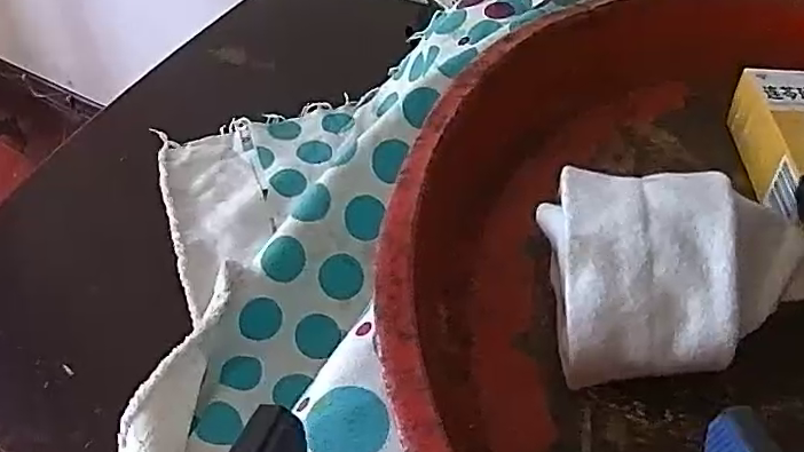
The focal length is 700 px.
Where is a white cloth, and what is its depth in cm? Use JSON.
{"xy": [677, 266], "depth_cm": 18.4}
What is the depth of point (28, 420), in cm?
31.9
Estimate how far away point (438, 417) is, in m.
0.149
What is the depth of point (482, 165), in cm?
24.2
